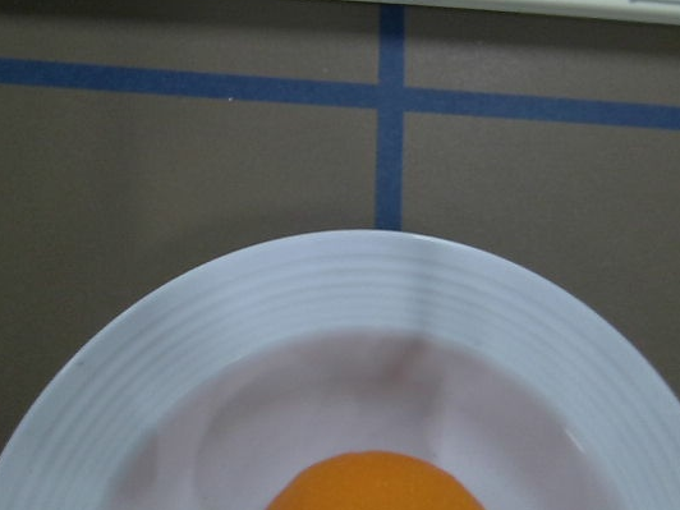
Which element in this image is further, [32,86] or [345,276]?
[32,86]

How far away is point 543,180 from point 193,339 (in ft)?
0.462

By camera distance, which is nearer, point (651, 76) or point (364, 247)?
point (364, 247)

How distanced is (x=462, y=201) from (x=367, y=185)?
0.117 ft

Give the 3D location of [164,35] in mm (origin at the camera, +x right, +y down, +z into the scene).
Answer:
(-66, -82, 219)

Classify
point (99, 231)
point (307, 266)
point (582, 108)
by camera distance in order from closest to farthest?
point (307, 266) < point (99, 231) < point (582, 108)

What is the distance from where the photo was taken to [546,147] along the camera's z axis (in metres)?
0.228

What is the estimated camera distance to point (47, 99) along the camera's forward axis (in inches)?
8.43

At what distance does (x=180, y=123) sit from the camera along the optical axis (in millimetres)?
217

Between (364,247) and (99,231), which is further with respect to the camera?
(99,231)

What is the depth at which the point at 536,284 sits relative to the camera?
0.190m

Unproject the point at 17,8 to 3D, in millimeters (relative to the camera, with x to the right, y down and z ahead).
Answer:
(-120, -92, 216)

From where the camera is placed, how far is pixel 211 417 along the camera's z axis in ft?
0.623

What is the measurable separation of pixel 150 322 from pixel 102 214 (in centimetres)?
5.6

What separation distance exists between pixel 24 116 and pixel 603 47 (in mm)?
220

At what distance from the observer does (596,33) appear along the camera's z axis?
233 millimetres

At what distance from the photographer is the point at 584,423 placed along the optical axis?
0.621 ft

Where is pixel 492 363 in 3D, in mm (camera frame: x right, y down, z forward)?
(48, 34, 190)

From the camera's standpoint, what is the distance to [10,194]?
0.209m

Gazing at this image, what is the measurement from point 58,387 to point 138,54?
0.123m

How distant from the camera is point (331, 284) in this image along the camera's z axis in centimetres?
18.7

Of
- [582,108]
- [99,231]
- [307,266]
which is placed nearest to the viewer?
[307,266]

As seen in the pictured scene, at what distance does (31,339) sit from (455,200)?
160 mm
